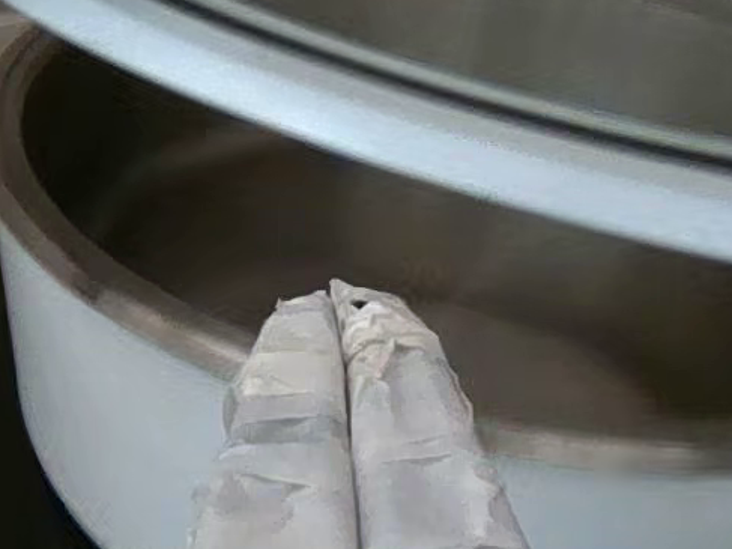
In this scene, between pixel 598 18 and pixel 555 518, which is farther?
pixel 598 18

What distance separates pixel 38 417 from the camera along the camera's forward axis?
0.952 feet

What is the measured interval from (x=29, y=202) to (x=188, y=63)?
0.262 ft

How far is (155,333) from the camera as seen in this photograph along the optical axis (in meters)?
0.209

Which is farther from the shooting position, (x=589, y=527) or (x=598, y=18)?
(x=598, y=18)

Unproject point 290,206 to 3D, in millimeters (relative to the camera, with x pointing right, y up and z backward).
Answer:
(-34, 29, -425)

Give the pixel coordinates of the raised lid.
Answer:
(648, 185)

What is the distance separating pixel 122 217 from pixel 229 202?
0.176 feet

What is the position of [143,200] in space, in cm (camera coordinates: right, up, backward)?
(-9.1, 3.0, -38.9)

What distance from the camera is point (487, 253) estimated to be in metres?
0.413

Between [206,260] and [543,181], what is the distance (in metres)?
0.239

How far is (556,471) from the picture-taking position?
196 mm

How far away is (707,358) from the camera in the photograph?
371mm

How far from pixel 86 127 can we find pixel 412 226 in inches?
5.64

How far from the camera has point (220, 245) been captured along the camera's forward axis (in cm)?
40.6

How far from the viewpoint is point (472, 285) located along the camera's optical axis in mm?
412

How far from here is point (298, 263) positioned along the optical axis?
41.6 cm
